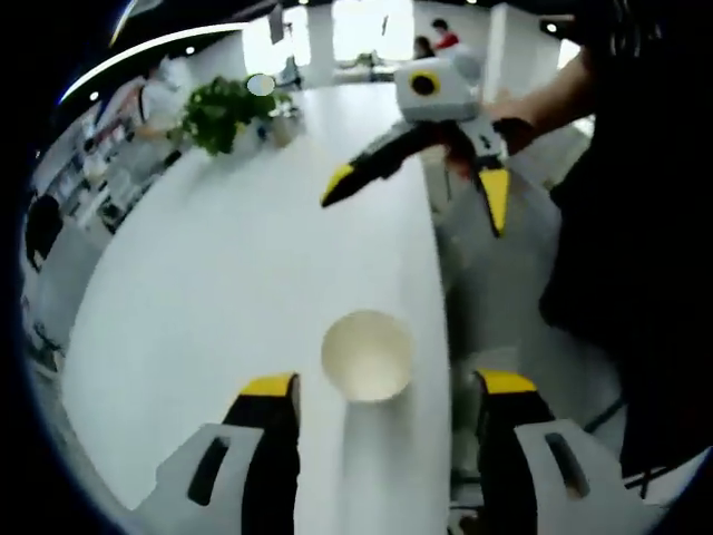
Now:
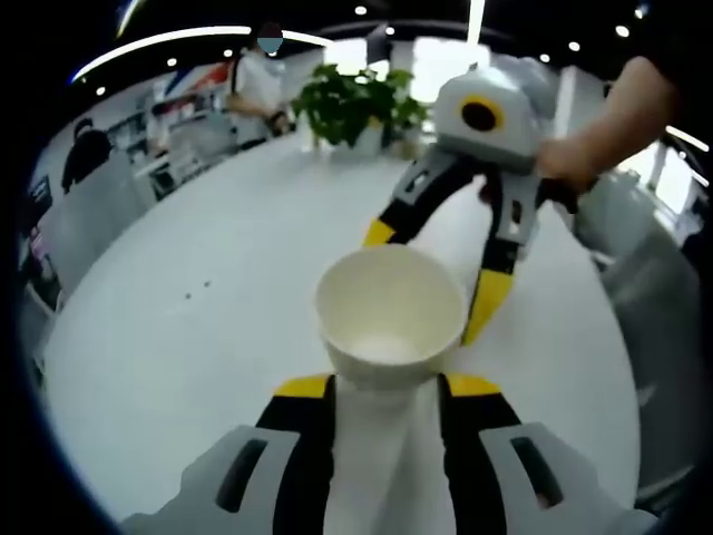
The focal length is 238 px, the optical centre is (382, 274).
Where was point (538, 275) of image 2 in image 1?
[343, 234]
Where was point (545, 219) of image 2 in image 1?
hidden
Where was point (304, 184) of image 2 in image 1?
[196, 200]
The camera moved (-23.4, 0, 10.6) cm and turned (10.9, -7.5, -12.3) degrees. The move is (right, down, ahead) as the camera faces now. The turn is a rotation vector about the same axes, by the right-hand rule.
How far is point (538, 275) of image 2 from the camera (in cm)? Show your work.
In image 1: (343, 234)
Lens distortion: too large to triangulate
Estimated depth ≈ 29.4 cm
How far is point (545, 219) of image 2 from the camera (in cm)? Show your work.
In image 1: hidden, so can't triangulate
Estimated depth ≈ 43.2 cm
